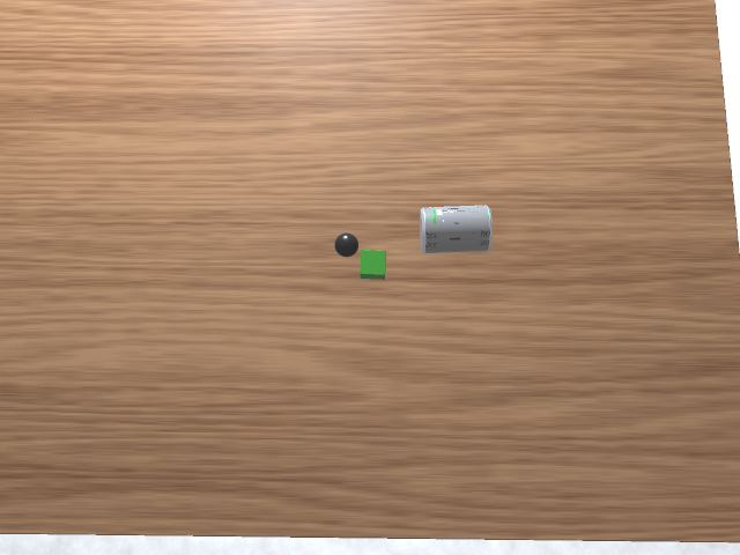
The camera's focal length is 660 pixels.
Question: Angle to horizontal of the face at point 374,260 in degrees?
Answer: about 0°

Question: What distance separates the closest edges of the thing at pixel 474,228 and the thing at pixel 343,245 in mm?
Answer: about 102 millimetres

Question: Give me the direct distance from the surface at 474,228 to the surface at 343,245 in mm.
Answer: about 209 millimetres

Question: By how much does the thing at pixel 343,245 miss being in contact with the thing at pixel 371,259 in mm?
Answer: about 8 millimetres

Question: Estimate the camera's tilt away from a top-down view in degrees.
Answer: about 11°

